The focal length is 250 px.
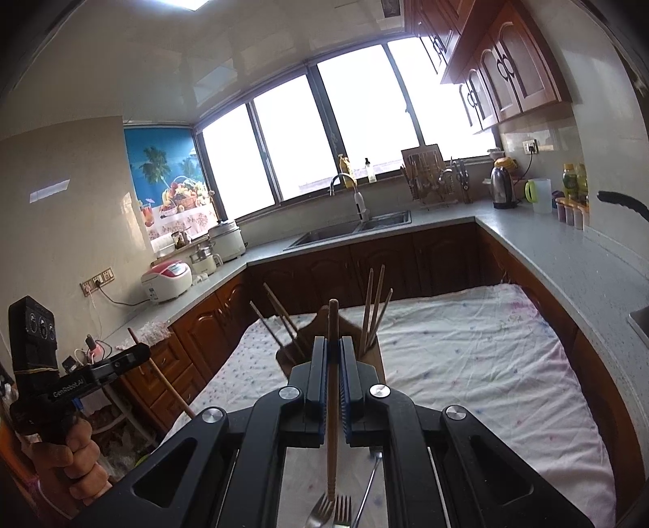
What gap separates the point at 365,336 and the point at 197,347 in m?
1.130

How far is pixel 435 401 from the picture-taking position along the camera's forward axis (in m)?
0.343

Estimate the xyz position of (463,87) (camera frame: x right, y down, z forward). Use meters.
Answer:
(0.887, -1.265, 1.113)

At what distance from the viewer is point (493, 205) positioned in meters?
1.177

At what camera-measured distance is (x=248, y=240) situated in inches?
90.12

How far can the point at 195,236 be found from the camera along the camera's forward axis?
6.571ft

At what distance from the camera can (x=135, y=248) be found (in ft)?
4.336

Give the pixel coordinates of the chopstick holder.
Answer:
(371, 358)

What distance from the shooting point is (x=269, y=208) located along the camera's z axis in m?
2.136

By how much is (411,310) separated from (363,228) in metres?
1.052

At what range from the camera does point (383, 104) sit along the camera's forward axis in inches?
62.68

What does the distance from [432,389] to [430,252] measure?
40.02 inches

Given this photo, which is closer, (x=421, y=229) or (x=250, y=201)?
(x=421, y=229)

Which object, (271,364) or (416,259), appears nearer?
(271,364)

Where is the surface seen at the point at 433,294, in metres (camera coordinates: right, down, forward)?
(0.597, 0.094, 1.355)

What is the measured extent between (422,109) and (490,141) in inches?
23.39

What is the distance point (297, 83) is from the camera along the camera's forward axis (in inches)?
65.72

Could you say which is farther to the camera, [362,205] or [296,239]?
[296,239]
